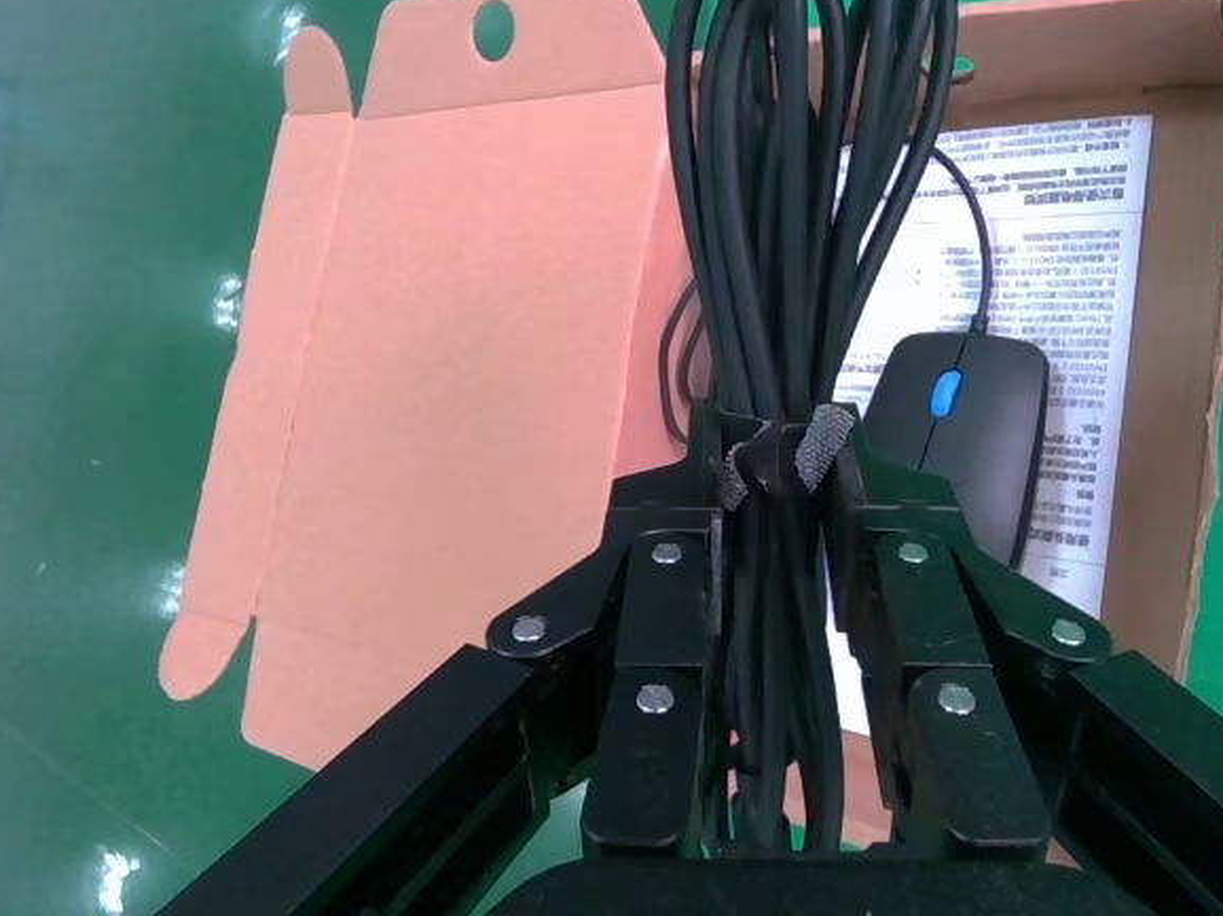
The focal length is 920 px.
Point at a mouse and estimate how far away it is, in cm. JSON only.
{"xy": [965, 430], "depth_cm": 28.0}
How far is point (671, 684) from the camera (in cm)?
9.7
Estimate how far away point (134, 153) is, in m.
0.613
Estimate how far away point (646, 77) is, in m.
0.364
